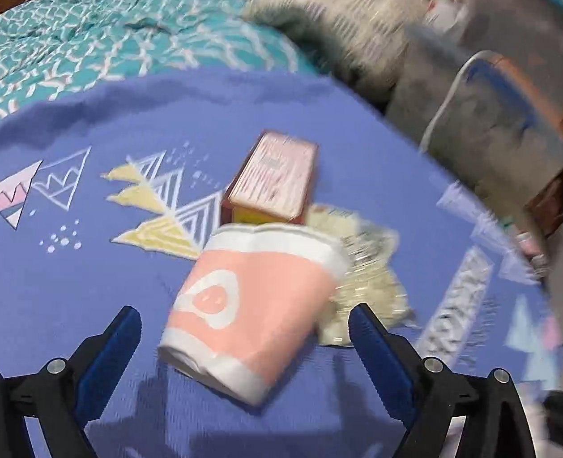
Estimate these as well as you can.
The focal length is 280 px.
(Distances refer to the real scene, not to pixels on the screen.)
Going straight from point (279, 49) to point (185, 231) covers 0.535 m.
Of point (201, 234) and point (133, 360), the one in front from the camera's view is point (133, 360).
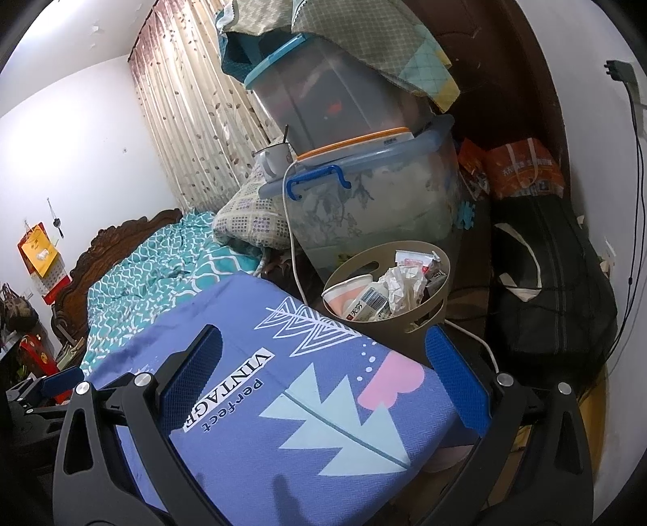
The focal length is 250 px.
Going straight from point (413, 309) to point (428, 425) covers 0.162 m.
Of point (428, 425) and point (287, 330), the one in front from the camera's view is point (428, 425).
